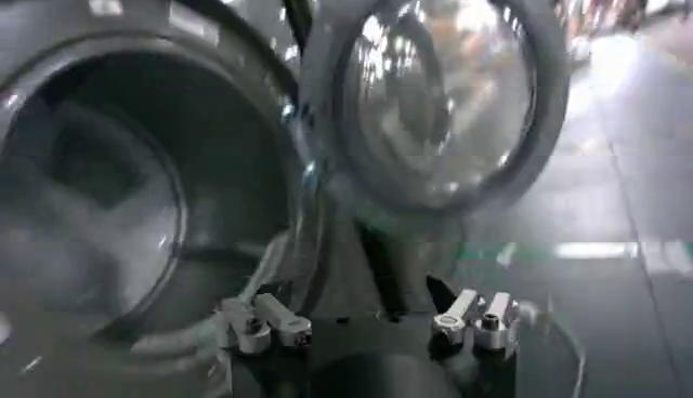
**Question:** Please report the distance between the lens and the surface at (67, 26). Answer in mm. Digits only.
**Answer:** 389

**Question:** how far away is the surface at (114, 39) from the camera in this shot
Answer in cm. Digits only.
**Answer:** 43.2

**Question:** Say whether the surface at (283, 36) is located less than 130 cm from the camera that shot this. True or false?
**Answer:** true

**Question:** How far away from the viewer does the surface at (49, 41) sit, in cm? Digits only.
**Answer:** 37.9

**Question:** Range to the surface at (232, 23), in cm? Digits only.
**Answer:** 54.4

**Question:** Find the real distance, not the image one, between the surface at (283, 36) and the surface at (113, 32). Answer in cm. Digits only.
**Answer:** 28.5

